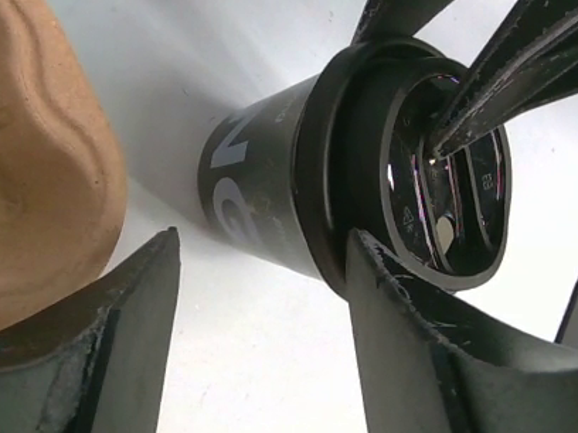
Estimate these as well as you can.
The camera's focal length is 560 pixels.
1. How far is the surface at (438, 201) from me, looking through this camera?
167 millimeters
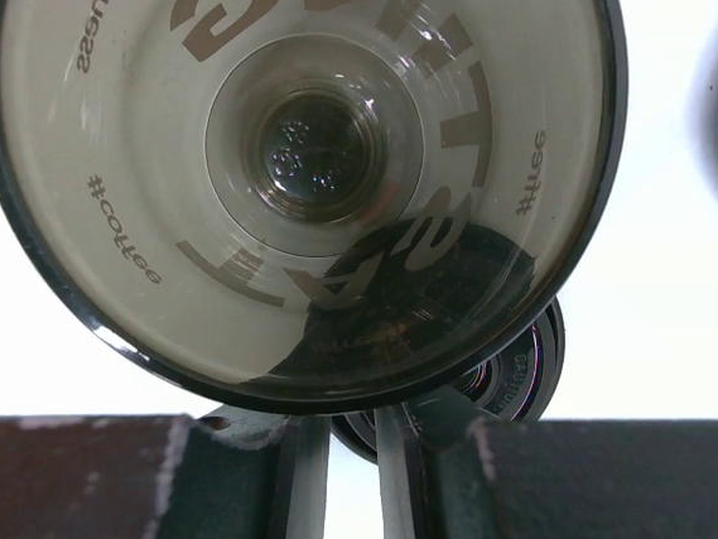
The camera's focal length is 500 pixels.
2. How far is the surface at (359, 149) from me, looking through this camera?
144 millimeters
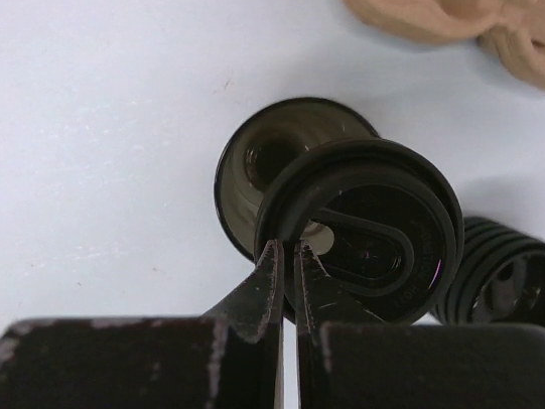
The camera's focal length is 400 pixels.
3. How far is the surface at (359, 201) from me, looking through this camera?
154 millimeters
